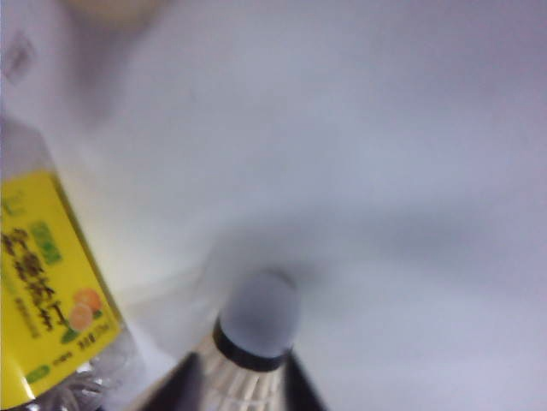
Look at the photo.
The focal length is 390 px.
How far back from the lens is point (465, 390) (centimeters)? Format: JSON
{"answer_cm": 11.5}

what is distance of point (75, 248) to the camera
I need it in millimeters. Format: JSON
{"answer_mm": 172}

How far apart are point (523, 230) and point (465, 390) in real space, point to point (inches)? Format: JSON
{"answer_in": 2.1}

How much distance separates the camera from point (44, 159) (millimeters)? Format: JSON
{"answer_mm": 174}

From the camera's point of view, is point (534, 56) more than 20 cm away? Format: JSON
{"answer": false}

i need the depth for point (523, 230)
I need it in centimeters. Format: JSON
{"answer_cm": 9.4}

